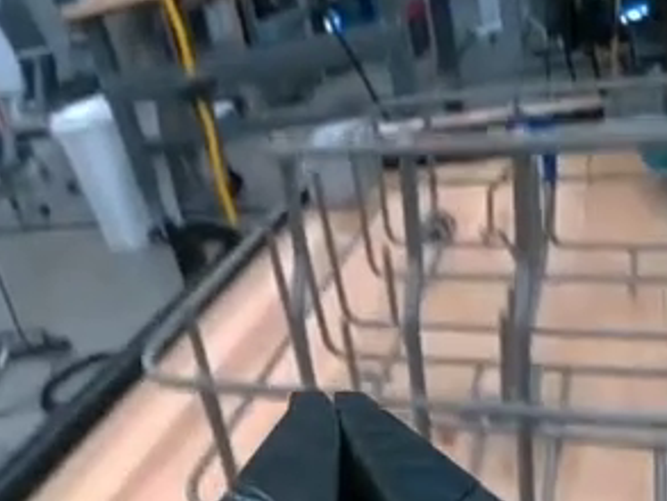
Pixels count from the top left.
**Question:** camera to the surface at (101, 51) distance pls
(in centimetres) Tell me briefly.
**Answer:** From the viewpoint of this photo, the surface at (101, 51) is 277 centimetres away.

